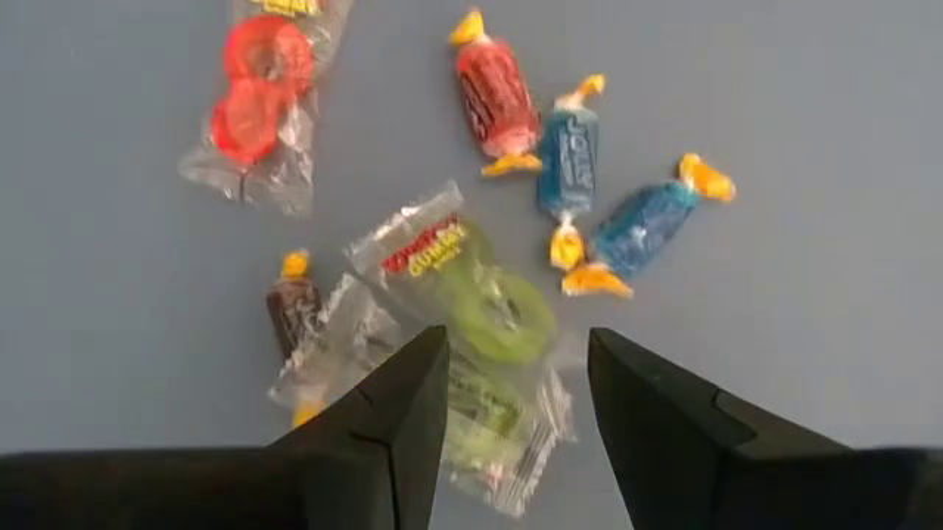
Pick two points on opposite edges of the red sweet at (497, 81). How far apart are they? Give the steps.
Physical size ≈ 1.9 cm
Edge pixels: (461, 96), (520, 73)
Size in pixels = √((520 - 461)² + (96 - 73)²) = 63 px
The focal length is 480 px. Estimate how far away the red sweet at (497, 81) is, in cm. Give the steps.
Distance from the camera = focal length · physical size / size in pixels = 480 · 1.9 / 63 = 14.5 cm
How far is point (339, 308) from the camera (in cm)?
13.2
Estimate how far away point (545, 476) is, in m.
0.138
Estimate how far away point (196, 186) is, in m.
0.145
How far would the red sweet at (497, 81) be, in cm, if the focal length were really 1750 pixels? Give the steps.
Distance from the camera = focal length · physical size / size in pixels = 1750 · 1.9 / 63 = 52.8 cm
